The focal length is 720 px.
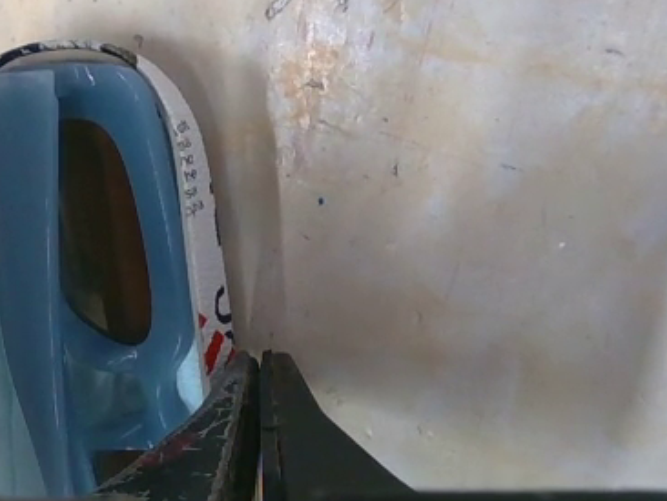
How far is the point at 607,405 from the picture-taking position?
0.120 metres

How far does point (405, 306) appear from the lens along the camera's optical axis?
0.133m

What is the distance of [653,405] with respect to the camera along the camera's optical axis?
11.7cm

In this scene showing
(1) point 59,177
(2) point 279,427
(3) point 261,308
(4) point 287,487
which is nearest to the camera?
(4) point 287,487

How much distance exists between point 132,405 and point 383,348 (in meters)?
0.052

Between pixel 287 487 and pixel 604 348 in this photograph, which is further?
pixel 604 348

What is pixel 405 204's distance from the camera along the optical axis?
12.8 centimetres

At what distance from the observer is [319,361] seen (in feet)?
0.479

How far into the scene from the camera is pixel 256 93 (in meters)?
0.137

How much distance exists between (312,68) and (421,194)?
1.20 inches

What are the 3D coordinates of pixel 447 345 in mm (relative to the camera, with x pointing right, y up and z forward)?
(21, -17, 131)

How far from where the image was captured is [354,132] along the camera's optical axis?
0.130 meters

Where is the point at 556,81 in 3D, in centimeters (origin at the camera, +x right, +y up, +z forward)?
(3.4, 2.6, 11.2)

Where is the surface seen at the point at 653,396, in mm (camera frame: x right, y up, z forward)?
(51, -23, 116)

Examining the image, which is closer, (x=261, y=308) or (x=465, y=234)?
(x=465, y=234)

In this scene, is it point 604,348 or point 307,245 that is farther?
point 307,245

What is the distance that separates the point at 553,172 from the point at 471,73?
0.067 ft

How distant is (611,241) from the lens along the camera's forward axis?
11.4 cm

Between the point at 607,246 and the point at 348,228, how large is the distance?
0.045m

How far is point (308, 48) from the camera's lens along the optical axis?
130 millimetres

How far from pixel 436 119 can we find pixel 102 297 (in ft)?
0.238

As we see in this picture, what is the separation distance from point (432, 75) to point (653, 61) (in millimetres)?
33

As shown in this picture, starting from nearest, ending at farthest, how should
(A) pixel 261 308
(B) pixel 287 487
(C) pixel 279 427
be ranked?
(B) pixel 287 487 → (C) pixel 279 427 → (A) pixel 261 308
